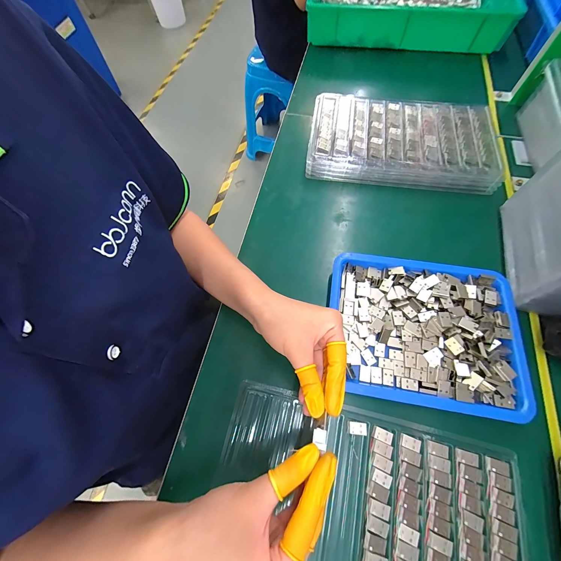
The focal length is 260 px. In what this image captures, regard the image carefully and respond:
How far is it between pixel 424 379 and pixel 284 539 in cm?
20.7

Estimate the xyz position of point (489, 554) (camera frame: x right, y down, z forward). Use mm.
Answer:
(189, 248, 232)

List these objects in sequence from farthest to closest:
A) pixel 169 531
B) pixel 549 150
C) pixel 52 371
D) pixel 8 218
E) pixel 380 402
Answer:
pixel 549 150, pixel 380 402, pixel 169 531, pixel 52 371, pixel 8 218

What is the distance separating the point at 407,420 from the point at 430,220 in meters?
0.28

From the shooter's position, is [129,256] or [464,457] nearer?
[129,256]

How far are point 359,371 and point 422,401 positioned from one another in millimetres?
68

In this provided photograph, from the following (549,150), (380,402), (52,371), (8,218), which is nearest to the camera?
(8,218)

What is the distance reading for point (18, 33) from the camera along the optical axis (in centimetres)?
14.9

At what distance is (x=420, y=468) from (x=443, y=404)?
6.7cm

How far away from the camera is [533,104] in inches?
17.35

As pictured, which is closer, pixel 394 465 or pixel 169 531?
pixel 169 531

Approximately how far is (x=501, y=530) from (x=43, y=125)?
48.4cm

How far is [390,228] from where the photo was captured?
1.284 ft

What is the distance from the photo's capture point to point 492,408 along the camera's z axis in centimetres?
26.5

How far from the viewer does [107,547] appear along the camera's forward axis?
0.605 ft

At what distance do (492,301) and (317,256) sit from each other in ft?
0.73

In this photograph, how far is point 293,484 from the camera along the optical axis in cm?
19.2

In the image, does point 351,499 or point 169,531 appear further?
point 351,499

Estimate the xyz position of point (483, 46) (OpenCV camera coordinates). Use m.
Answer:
(0.451, -0.519, 0.571)

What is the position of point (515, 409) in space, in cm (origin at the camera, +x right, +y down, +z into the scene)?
(24.1, 13.3, 26.4)

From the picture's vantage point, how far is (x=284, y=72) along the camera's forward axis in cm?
106.9

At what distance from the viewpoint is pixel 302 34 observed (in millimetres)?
873

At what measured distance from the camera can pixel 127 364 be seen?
0.20m
